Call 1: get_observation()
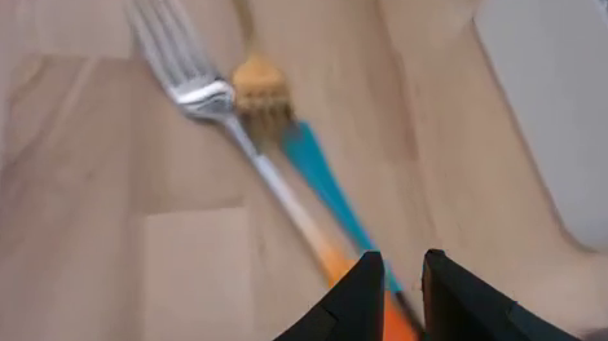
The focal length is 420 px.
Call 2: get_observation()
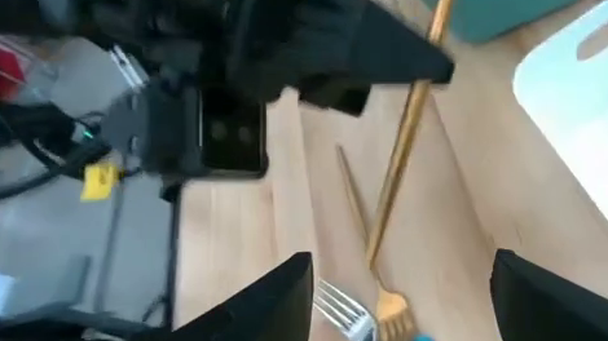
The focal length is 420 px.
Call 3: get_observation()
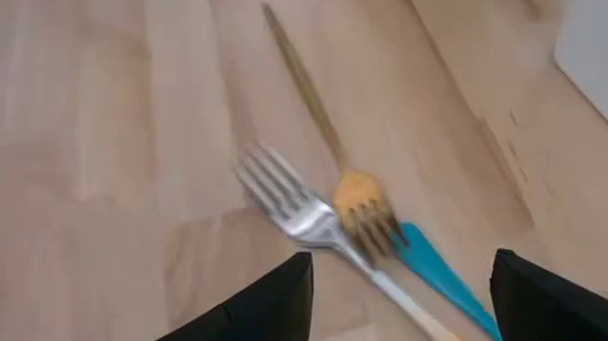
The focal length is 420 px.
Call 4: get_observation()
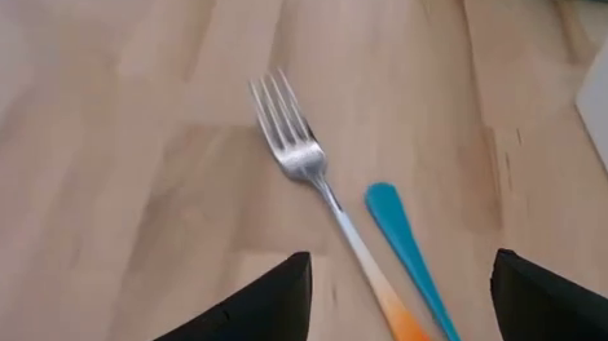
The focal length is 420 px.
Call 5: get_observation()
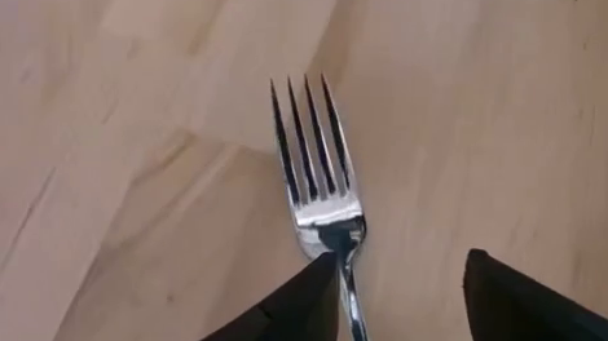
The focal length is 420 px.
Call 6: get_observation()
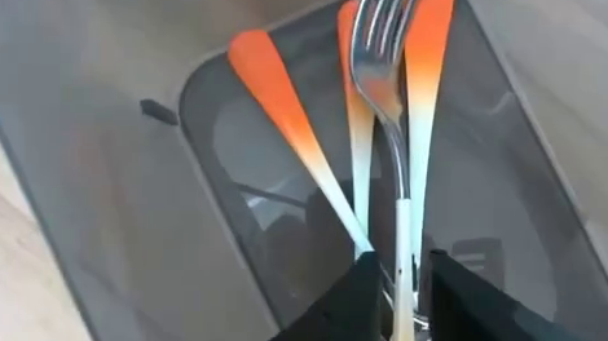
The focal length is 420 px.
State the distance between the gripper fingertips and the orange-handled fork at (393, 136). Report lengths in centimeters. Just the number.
5.4
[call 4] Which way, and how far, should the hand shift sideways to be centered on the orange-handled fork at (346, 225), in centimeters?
2.2 to the left
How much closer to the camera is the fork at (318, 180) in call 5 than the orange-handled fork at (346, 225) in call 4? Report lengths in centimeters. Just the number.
5.2
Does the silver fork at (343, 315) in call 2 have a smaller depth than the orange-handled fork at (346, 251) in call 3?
no
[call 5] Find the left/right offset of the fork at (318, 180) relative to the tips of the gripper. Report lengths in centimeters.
2.9 to the left
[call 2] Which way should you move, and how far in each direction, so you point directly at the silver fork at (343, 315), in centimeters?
3.0 to the left / 14.1 down
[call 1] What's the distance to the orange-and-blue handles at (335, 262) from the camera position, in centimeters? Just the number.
19.1
